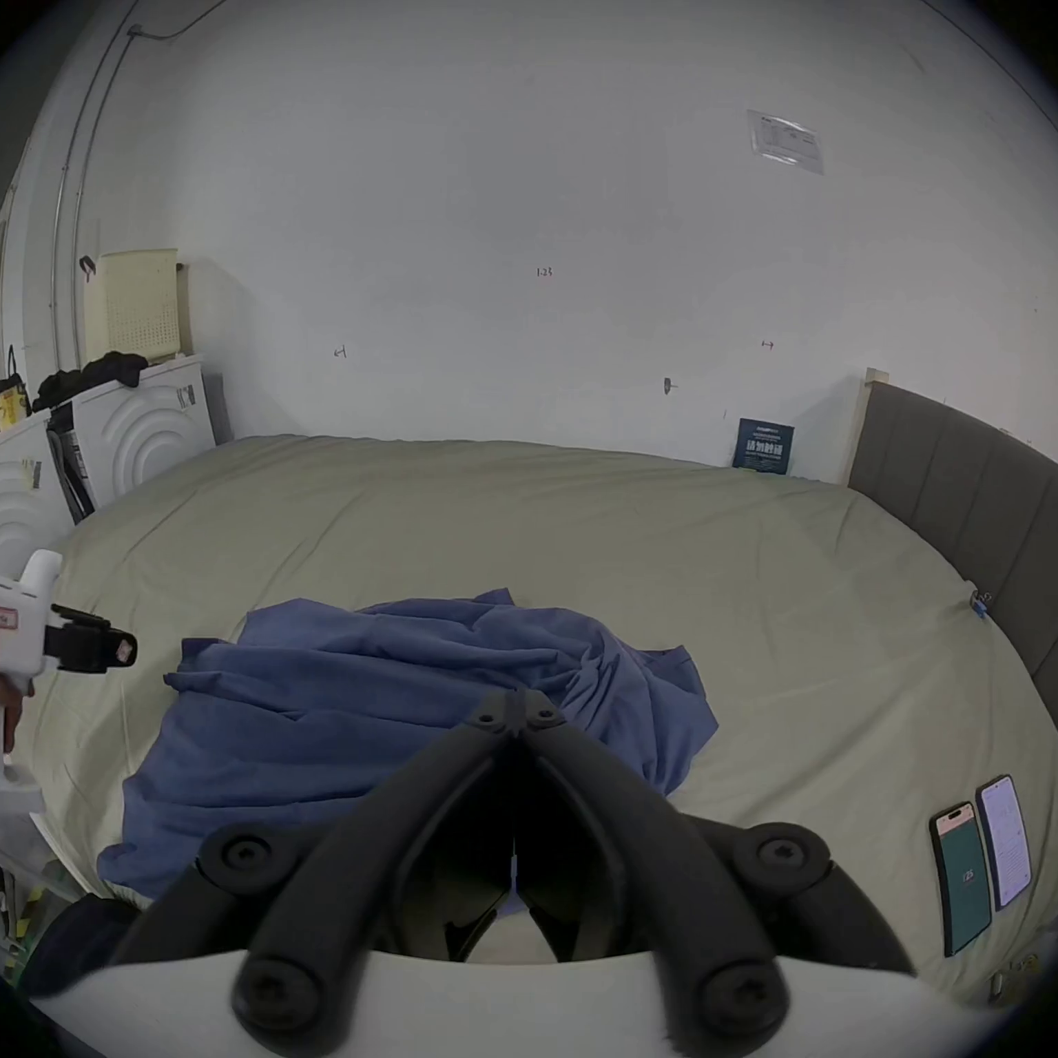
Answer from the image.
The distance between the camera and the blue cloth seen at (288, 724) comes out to 28.1cm.
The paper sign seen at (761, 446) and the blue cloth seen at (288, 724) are 120.6cm apart.
